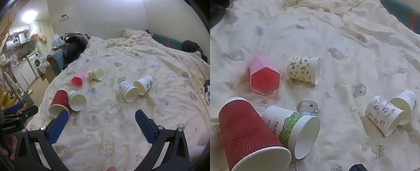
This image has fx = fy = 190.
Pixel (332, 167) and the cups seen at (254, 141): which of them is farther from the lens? Pixel (332, 167)
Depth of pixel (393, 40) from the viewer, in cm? 86.1 centimetres
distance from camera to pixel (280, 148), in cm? 21.2 centimetres
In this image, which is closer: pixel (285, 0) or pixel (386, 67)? Pixel (386, 67)
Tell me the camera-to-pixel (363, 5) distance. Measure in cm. 123.0 centimetres
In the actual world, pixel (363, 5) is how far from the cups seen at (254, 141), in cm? 127.9 centimetres
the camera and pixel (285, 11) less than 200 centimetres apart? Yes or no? Yes
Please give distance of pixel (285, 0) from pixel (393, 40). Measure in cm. 69.1 centimetres
